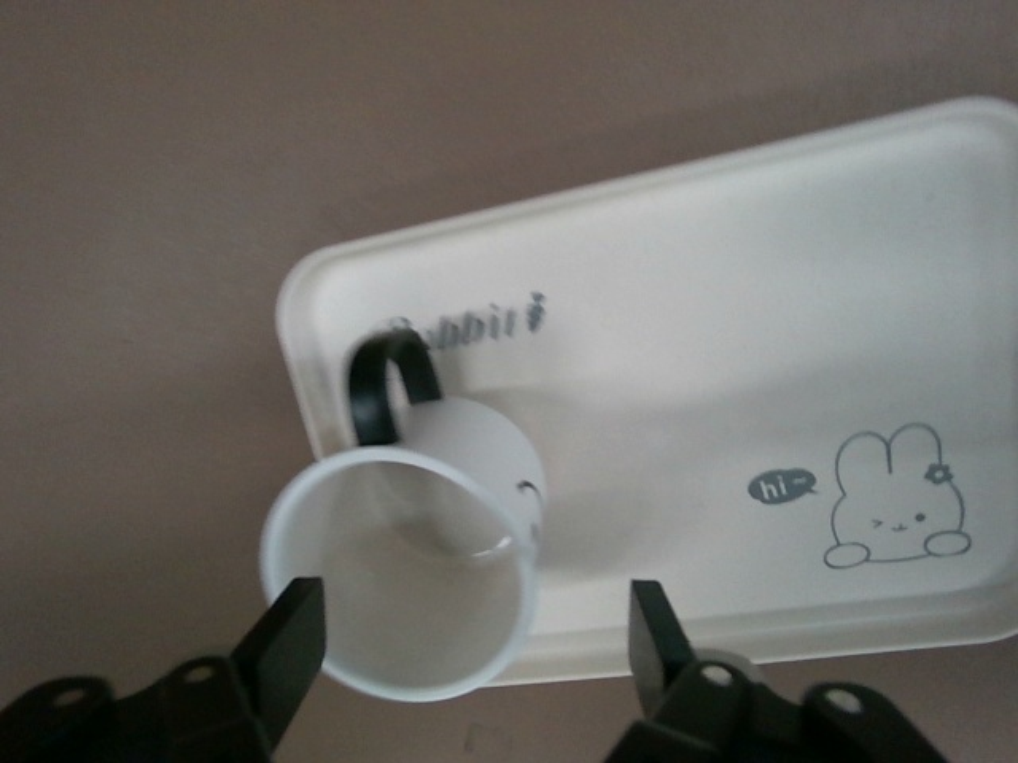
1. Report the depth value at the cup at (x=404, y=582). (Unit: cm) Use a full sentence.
Looking through the camera, the cup at (x=404, y=582) is about 26.4 centimeters away.
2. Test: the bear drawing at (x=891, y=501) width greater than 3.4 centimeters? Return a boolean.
true
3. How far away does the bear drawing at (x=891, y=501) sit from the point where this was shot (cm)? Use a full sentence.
Measured from the camera, the bear drawing at (x=891, y=501) is 26.0 centimeters away.
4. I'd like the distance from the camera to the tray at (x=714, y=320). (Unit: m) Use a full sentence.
Along the camera's viewing axis, the tray at (x=714, y=320) is 0.252 meters out.
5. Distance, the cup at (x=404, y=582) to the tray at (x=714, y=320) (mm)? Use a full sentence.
The real-world distance between the cup at (x=404, y=582) and the tray at (x=714, y=320) is approximately 171 millimeters.
